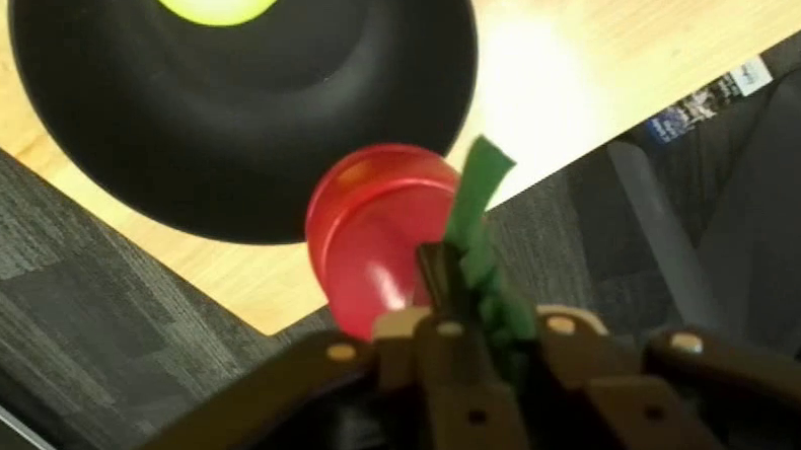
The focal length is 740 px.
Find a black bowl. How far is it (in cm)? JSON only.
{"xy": [205, 118], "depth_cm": 34.0}
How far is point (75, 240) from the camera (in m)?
1.358
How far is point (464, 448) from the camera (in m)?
0.087
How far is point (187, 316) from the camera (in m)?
1.485
